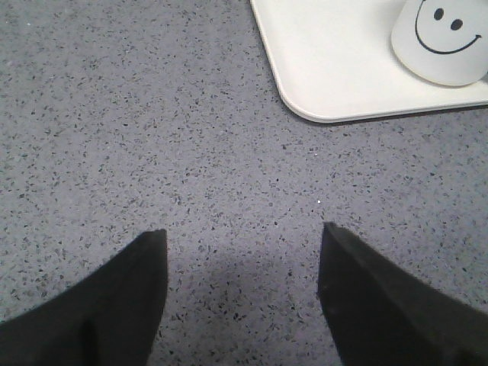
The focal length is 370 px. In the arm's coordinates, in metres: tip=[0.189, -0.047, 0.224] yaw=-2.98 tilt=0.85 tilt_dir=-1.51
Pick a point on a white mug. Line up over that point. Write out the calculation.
White mug: at (439, 36)
Spot straight below the gripper: (212, 316)
Error right in the picture ≈ 0.154 m
Error up in the picture ≈ 0.197 m
Picture right, in the arm's axes = (cos(yaw), sin(yaw)) = (cos(-2.98), sin(-2.98)) = (-0.987, -0.161)
Picture up, in the arm's axes = (-sin(yaw), cos(yaw)) = (0.161, -0.987)
Move = error right × picture right + error up × picture up = 0.154 × (-0.987, -0.161) + 0.197 × (0.161, -0.987) = (-0.120, -0.219) m
New position = tip + move = (0.189, -0.047) + (-0.120, -0.219) = (0.069, -0.266) m
Distance to move = √((-0.120)² + (-0.219)²) = 0.250 m
Lined up before moving (within 0.02 m)? 0.250 ≥ 0.02, so no
